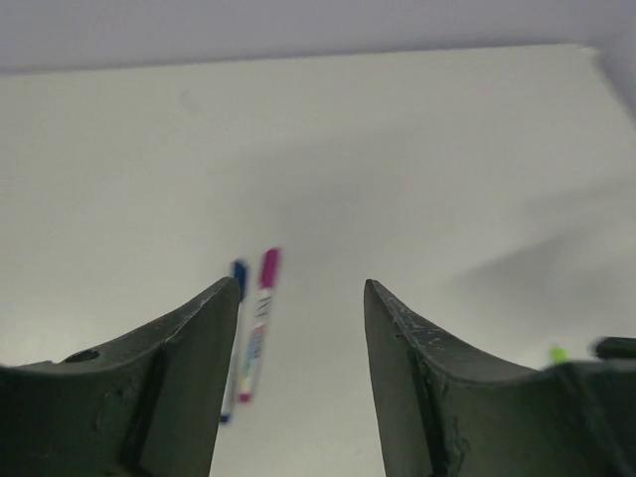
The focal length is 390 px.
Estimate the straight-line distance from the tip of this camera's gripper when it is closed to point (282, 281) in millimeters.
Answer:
230

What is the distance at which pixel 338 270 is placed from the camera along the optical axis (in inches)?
15.37

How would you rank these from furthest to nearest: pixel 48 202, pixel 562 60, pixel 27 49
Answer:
pixel 562 60, pixel 27 49, pixel 48 202

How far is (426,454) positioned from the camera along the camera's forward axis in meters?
0.070

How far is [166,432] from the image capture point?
8.0cm

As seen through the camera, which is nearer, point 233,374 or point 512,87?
point 233,374

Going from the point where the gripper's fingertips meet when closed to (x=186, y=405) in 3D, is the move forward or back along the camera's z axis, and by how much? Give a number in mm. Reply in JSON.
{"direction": "back", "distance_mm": 57}

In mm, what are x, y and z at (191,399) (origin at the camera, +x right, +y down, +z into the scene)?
(-31, 39, 96)

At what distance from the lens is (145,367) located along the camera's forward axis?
0.233ft

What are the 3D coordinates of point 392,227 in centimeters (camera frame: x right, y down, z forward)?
(8.1, -1.5, 42.2)

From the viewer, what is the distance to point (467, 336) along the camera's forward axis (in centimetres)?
38.5

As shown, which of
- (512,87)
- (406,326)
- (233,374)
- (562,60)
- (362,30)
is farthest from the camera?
(562,60)

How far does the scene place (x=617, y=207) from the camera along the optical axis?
0.489 m

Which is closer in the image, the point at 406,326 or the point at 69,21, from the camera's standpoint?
the point at 406,326

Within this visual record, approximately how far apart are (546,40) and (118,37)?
61.2cm

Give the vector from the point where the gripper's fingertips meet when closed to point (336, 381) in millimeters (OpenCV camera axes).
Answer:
(16, 106, 198)

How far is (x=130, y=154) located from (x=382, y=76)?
1.068 feet

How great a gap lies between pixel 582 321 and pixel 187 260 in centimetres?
41.7

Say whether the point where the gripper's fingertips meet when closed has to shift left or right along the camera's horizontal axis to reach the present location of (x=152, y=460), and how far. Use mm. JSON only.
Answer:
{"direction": "left", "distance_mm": 34}

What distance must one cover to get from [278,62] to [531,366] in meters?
0.449

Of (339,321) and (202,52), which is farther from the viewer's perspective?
(202,52)

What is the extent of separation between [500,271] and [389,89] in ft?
0.870

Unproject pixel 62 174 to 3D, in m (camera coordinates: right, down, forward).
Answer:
(-0.251, -0.066, 0.380)

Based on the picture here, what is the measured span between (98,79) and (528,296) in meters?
0.530

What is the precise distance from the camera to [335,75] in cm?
49.7

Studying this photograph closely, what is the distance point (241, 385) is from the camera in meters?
0.328

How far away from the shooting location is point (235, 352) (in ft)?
1.112
